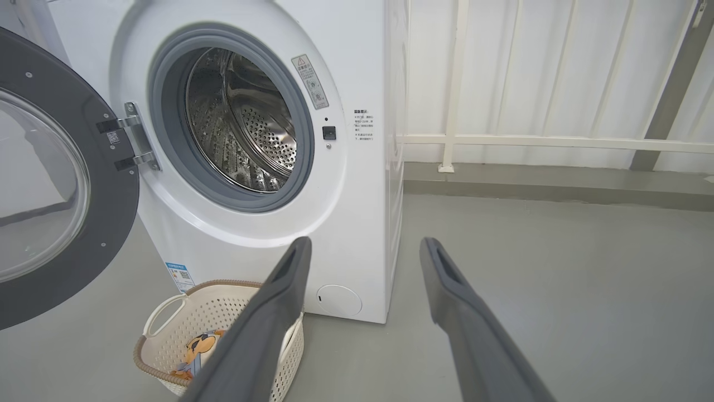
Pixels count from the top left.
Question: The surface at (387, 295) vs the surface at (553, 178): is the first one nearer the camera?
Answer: Yes.

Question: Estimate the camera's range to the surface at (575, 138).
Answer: 42.4 in.

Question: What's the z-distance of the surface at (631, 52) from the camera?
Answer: 36.5 in.

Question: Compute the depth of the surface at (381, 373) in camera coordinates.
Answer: 21.1 in.

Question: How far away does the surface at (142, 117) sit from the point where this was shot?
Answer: 19.9 in.

